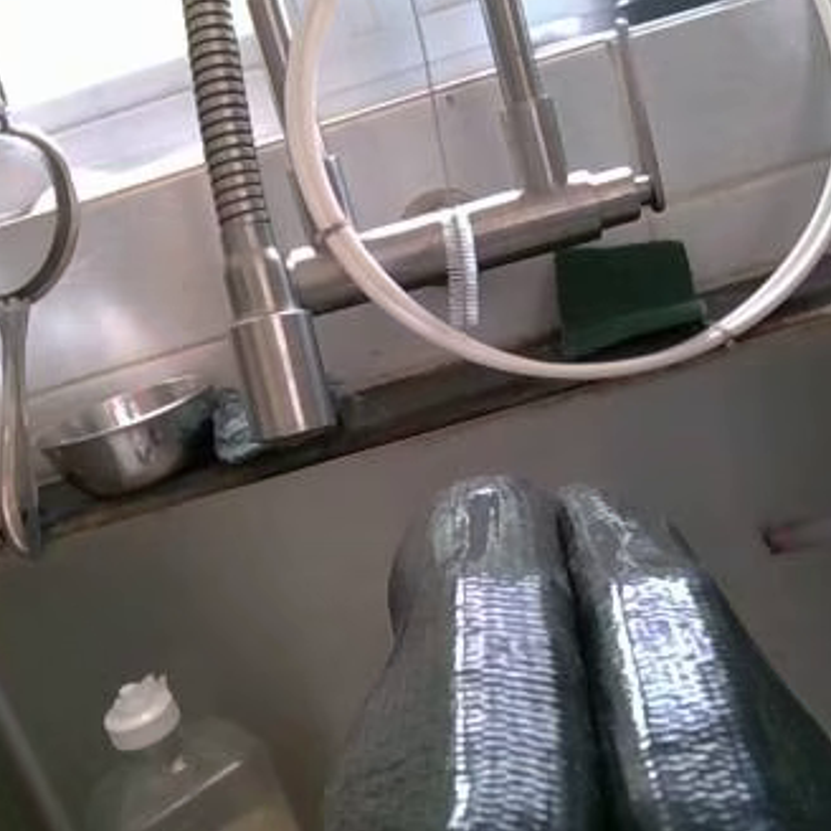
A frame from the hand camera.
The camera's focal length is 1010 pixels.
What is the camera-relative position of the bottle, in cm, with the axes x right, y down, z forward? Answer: [-12.0, 15.3, 43.3]
